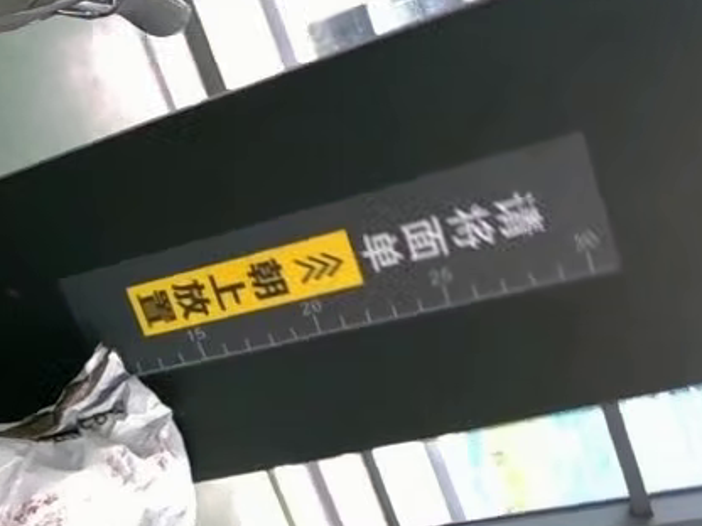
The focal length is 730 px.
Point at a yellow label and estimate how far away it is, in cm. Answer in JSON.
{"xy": [306, 270], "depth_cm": 26.3}
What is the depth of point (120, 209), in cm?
27.7
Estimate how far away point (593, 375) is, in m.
0.245
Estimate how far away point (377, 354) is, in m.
0.264
